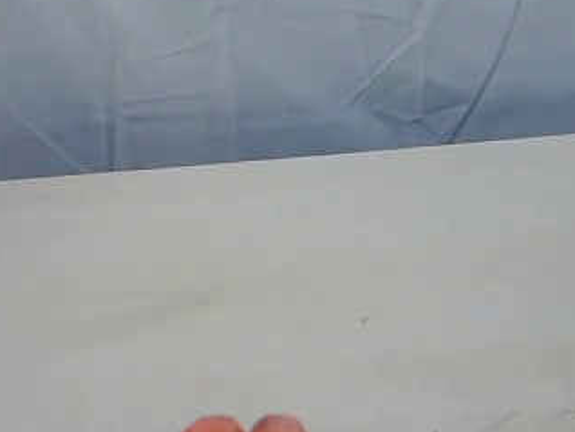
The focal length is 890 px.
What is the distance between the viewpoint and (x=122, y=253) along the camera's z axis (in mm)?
578

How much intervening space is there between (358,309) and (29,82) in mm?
376

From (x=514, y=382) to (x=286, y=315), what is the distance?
0.426 ft

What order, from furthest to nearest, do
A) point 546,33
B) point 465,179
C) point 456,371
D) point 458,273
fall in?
point 546,33 → point 465,179 → point 458,273 → point 456,371

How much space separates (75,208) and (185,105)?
5.78 inches

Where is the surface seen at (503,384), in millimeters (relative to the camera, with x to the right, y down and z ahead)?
(105, 82, 437)

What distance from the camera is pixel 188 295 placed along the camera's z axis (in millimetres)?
525

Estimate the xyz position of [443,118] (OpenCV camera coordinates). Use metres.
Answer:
(0.129, -0.081, 0.752)

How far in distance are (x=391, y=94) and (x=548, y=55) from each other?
0.126 m

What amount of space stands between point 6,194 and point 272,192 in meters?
0.206

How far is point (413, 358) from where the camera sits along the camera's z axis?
0.459m

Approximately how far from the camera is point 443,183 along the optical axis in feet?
2.113

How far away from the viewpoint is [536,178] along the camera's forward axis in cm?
64.6

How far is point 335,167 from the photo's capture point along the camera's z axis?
0.681 metres

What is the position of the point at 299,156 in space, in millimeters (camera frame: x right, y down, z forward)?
(10, -51, 764)

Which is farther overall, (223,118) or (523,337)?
(223,118)

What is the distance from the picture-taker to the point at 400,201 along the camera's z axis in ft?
2.037

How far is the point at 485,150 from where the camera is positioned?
69.3 cm

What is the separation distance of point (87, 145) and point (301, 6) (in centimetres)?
21.4

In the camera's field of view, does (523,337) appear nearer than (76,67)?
Yes

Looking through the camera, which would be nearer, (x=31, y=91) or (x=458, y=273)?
(x=458, y=273)

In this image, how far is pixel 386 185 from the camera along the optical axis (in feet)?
2.120

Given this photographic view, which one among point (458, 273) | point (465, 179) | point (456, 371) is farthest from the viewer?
point (465, 179)
